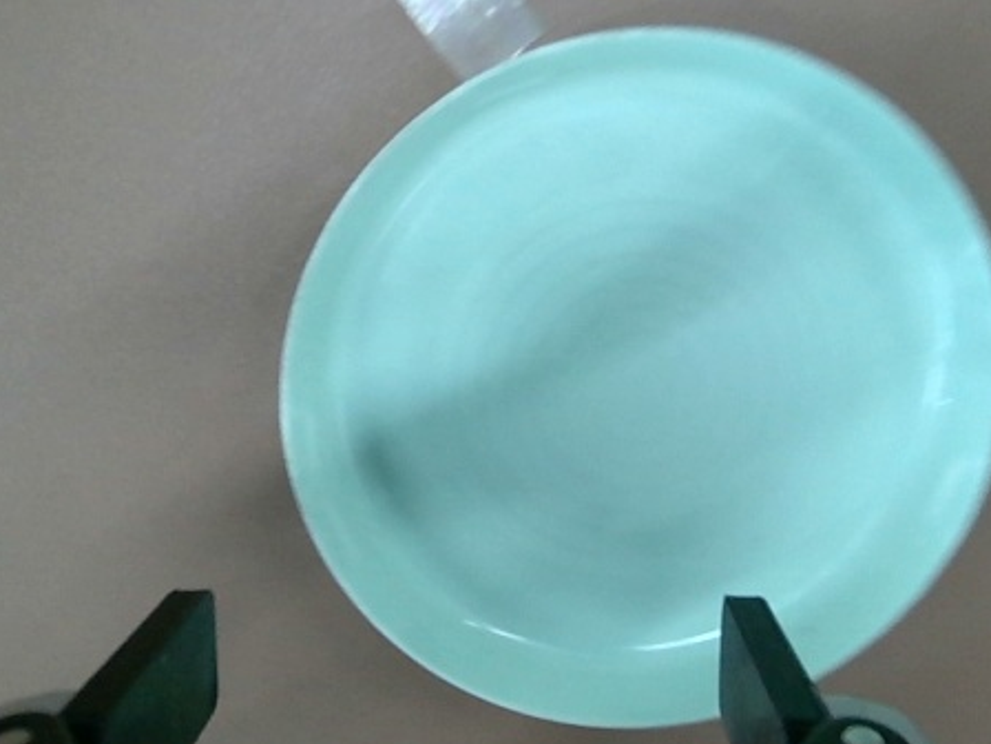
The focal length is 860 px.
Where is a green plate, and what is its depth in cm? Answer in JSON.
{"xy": [647, 335], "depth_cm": 22.9}
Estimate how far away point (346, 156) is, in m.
0.21
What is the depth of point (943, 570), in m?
0.25
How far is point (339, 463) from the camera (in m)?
0.23
